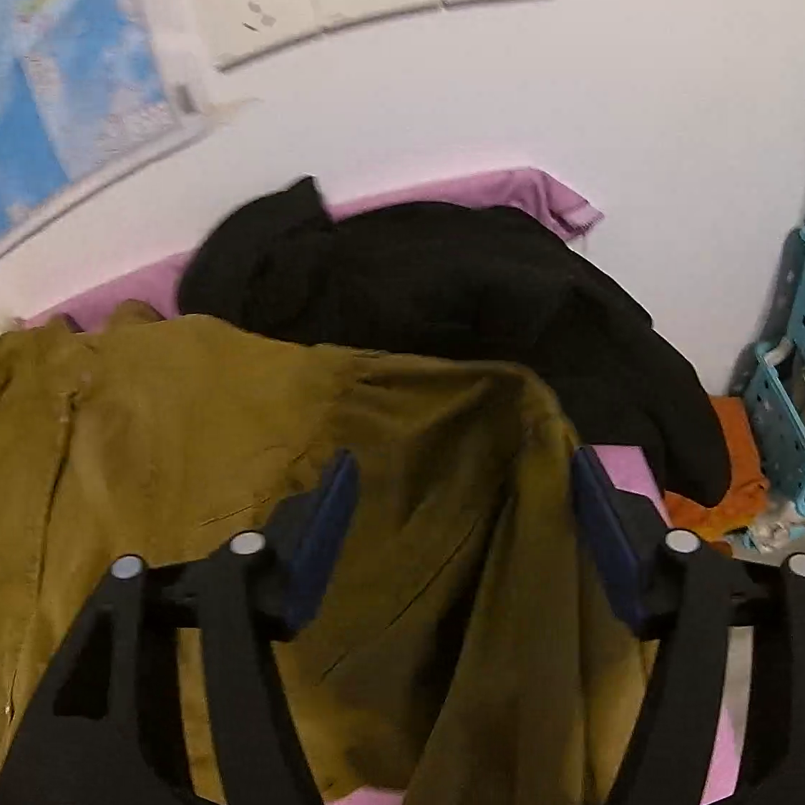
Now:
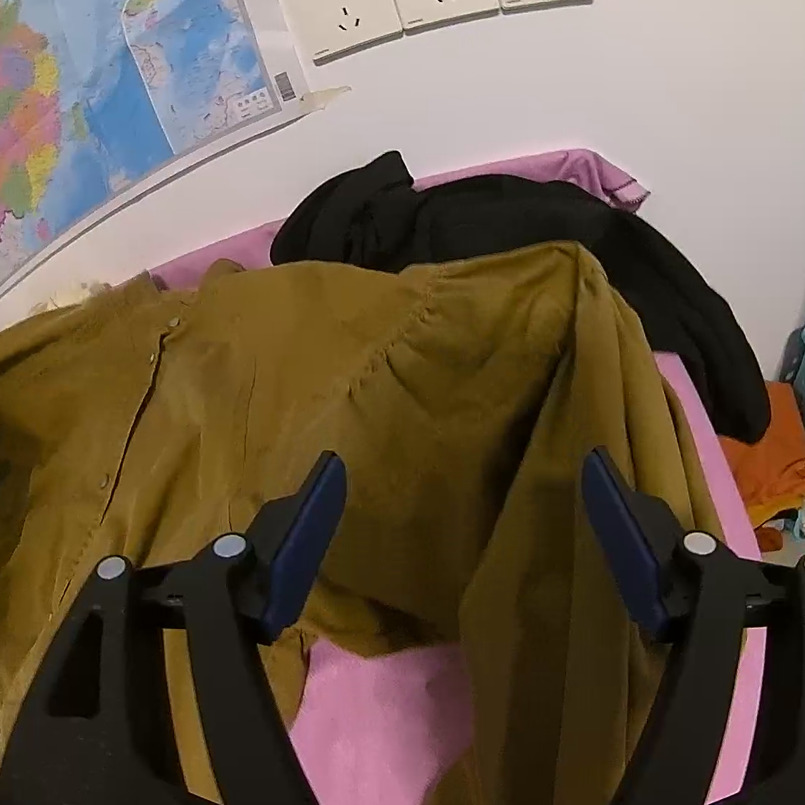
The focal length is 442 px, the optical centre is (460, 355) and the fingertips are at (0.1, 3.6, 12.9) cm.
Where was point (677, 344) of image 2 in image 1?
[631, 429]
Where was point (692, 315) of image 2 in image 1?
[648, 388]
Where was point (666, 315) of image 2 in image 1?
[619, 391]
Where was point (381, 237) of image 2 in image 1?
[290, 290]
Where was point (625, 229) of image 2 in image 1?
[576, 297]
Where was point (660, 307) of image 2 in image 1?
[613, 383]
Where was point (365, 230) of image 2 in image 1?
[268, 286]
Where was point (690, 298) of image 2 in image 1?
[646, 368]
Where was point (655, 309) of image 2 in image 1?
[607, 386]
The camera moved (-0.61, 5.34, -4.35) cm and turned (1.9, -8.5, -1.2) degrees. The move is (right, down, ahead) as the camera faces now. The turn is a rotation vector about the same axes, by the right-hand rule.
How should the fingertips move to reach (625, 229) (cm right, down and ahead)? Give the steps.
Match in image 1: (576, 297)
Lens distortion: too large to triangulate
Estimated depth ≈ 24.3 cm
Right of the camera ≈ 9.9 cm
Down from the camera ≈ -7.5 cm
From the fingertips = (right, down, depth) − fingertips = (9.9, -7.5, 24.3) − (0.1, 3.6, 12.9) = (9.8, -11.1, 11.4) cm
Would closing now pinch that exact spot? no
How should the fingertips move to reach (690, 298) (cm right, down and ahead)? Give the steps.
Match in image 1: (646, 368)
Lens distortion: too large to triangulate
Estimated depth ≈ 24.1 cm
Right of the camera ≈ 13.9 cm
Down from the camera ≈ -3.5 cm
From the fingertips = (right, down, depth) − fingertips = (13.9, -3.5, 24.1) − (0.1, 3.6, 12.9) = (13.8, -7.1, 11.2) cm
Would closing now pinch that exact spot? no
